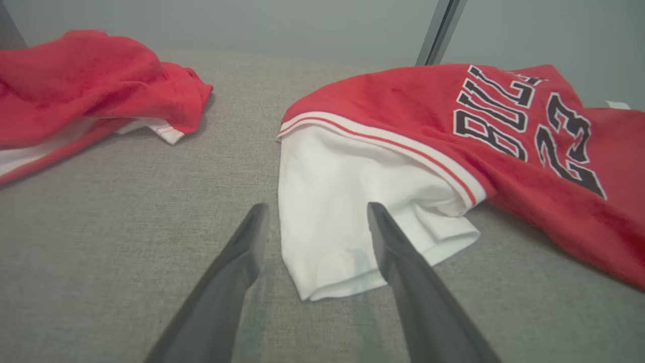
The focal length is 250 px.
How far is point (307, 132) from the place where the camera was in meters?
0.172

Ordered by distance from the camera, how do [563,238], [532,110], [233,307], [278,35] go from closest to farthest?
1. [233,307]
2. [563,238]
3. [532,110]
4. [278,35]

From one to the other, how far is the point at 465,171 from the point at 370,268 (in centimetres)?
8.3

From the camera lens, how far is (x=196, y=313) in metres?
0.060

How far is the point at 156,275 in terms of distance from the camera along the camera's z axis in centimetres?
12.1

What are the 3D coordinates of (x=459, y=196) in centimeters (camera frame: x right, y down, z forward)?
(8.0, 0.3, 14.4)

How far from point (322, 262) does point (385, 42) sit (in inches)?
25.13

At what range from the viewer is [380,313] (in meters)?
0.123

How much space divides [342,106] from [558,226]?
160 millimetres

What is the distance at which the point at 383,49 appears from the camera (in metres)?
0.610

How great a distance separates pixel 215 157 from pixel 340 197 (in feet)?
0.310

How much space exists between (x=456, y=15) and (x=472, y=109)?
21.87 inches

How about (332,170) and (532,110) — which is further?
(532,110)

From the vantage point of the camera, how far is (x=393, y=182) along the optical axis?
15.0 centimetres

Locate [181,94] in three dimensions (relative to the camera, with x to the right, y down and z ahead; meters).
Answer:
(-0.109, -0.075, 0.186)

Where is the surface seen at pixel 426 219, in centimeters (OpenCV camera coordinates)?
(6.2, 1.7, 14.9)

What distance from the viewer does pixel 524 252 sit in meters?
0.154

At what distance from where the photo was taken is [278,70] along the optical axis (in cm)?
29.3

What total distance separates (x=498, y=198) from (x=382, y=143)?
83 mm

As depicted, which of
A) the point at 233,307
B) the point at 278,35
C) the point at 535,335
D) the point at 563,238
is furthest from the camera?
the point at 278,35

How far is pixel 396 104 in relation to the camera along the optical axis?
19.2 centimetres

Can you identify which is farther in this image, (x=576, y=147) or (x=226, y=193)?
(x=576, y=147)

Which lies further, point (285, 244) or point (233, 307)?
point (285, 244)
